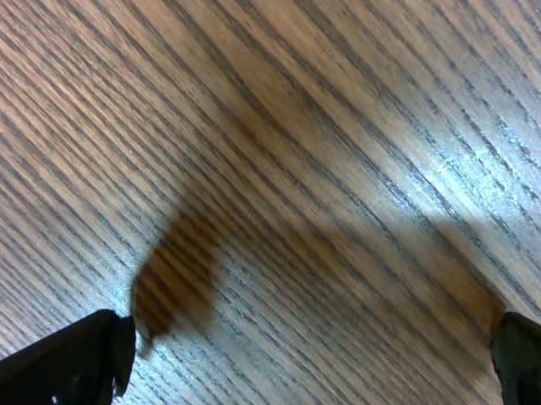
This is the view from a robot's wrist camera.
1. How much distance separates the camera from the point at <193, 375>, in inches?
4.2in
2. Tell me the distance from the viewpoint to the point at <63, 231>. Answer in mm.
103mm
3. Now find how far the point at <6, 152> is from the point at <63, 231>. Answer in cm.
2.5cm
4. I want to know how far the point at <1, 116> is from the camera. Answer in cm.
9.8cm
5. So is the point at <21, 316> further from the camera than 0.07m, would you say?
yes
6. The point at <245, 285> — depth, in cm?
9.9cm
